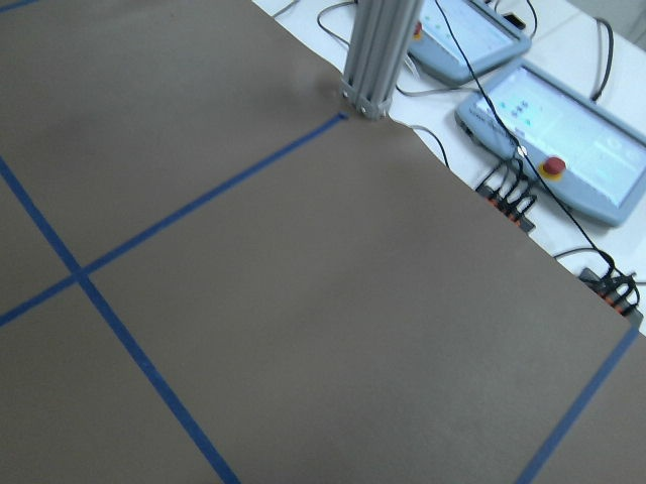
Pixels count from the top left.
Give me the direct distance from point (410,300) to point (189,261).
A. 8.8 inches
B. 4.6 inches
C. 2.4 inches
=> A. 8.8 inches
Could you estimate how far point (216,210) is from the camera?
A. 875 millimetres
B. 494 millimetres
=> B. 494 millimetres
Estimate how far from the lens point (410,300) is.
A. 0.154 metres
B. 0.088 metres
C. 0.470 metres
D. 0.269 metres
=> C. 0.470 metres
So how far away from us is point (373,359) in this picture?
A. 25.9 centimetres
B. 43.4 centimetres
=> B. 43.4 centimetres
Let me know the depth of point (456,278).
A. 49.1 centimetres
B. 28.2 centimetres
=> A. 49.1 centimetres
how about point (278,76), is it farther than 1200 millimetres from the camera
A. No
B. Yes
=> A. No
